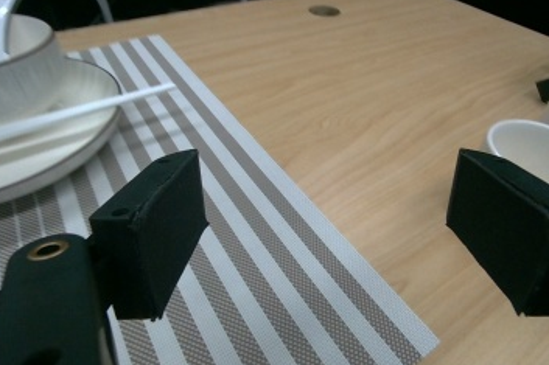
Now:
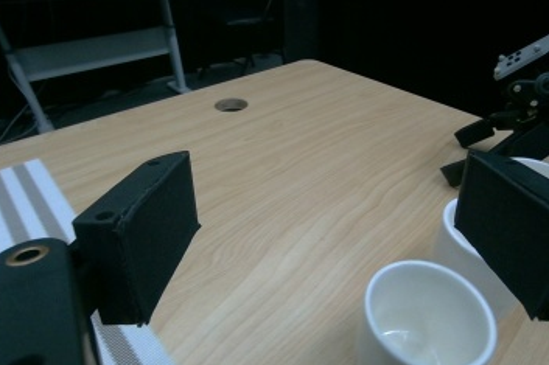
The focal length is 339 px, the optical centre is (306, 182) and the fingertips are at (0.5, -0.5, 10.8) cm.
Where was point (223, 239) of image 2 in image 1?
[329, 113]
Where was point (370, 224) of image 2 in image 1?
[463, 120]
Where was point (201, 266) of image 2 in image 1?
[313, 128]
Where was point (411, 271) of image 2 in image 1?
[523, 129]
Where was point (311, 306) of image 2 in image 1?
[411, 169]
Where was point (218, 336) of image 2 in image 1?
[333, 177]
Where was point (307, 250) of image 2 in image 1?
[406, 130]
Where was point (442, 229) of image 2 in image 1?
out of view
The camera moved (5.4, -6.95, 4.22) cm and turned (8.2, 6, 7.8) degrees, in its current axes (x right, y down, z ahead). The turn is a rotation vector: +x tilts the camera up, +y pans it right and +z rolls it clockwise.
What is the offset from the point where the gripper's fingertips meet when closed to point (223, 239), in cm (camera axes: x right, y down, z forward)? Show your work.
Match in image 1: (329, 113)
Lens distortion: small
With the camera's turn undone = (329, 113) rotated by (-8.2, -6, -7.8) degrees = (287, 162)
Parallax in y = 162 - 239 = -77 px
Pixels from centre = 162 - 182 = -20 px
Depth = (focal length · move down - pixels from centre · move ahead) / parallax = (339 · (-6.95) - (-20) · 4.22) / (-77) = (-2356.05 - (-84.4)) / (-77) = -2271.65 / (-77) = 29.5 cm
Right of the camera = (x - centre x) · depth / focal length = (223 - 306) · 29.5 / 339 = -7.2 cm
Down from the camera = (y - centre y) · depth / focal length = (239 - 182) · 29.5 / 339 = 5.0 cm
From the fingertips = (right, down, depth) - fingertips = (-7.2, 5.0, 29.5) - (0.5, -0.5, 10.8) = (-7.7, 5.5, 18.7) cm
Between the fingers? no
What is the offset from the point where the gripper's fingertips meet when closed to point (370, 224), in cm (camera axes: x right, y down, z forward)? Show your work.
Match in image 1: (463, 120)
Lens distortion: small
With the camera's turn undone = (463, 120) rotated by (-8.2, -6, -7.8) degrees = (413, 153)
Parallax in y = 153 - 224 = -71 px
Pixels from centre = 153 - 182 = -29 px
Depth = (focal length · move down - pixels from centre · move ahead) / parallax = (339 · (-6.95) - (-29) · 4.22) / (-71) = (-2356.05 - (-122.38)) / (-71) = -2233.67 / (-71) = 31.5 cm
Right of the camera = (x - centre x) · depth / focal length = (370 - 306) · 31.5 / 339 = 5.9 cm
Down from the camera = (y - centre y) · depth / focal length = (224 - 182) · 31.5 / 339 = 3.9 cm
From the fingertips = (right, down, depth) - fingertips = (5.9, 3.9, 31.5) - (0.5, -0.5, 10.8) = (5.4, 4.4, 20.7) cm
Between the fingers? no
